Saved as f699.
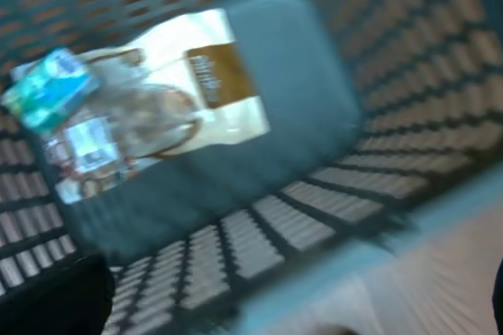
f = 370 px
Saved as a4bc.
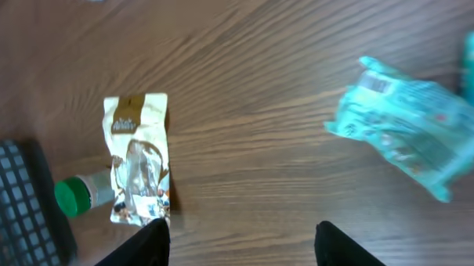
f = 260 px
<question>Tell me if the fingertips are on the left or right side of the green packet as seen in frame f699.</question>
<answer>right</answer>
